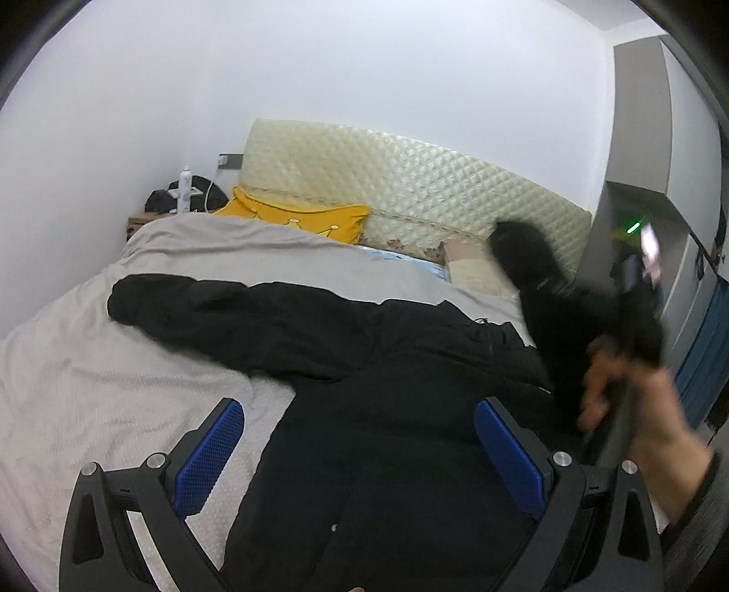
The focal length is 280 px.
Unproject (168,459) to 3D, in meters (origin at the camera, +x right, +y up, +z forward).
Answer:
(-0.060, -0.044, 0.063)

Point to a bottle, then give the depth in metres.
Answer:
(185, 182), 0.869 metres

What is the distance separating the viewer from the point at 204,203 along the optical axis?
3.498 feet

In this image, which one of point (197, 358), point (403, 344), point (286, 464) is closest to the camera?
point (286, 464)

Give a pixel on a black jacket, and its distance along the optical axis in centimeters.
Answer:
(392, 410), 31.6 centimeters

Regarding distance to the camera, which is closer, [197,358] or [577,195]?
[197,358]

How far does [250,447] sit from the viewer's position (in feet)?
0.895

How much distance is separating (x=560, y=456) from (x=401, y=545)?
0.179 meters

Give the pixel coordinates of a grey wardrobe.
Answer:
[647, 137]

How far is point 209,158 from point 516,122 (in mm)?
1570

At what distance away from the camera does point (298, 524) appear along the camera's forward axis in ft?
0.578

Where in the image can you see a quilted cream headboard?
(410, 191)

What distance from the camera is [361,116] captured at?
102.2cm

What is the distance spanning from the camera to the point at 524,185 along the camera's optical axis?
1009mm

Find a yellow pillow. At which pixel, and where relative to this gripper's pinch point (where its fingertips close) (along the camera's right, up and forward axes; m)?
(296, 219), offset (-0.249, 0.415, 0.886)

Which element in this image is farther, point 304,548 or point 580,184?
point 580,184

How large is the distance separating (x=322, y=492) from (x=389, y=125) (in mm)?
1314

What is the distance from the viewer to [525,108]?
893mm

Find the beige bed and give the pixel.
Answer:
(91, 374)

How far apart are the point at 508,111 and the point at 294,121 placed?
100.3 centimetres

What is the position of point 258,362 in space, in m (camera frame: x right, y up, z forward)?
(-0.135, -0.059, 0.345)

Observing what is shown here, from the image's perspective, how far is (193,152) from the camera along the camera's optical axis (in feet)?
3.734

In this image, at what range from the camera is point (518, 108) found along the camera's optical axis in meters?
0.901
